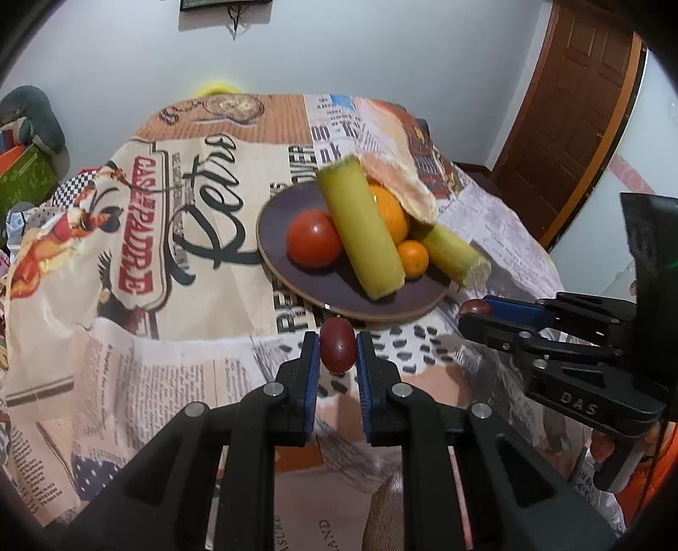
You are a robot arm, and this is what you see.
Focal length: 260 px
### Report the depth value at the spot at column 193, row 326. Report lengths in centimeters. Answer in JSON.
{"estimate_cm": 17.4}

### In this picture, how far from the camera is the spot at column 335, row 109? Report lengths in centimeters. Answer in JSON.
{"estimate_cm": 47.4}

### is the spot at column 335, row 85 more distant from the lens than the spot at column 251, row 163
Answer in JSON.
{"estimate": true}

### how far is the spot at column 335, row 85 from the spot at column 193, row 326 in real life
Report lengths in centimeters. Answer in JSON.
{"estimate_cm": 135.5}

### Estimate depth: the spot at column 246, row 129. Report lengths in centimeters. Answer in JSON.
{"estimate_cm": 38.4}

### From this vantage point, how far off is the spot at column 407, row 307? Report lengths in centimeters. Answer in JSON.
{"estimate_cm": 20.5}

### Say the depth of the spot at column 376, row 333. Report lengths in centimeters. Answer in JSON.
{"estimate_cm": 19.8}

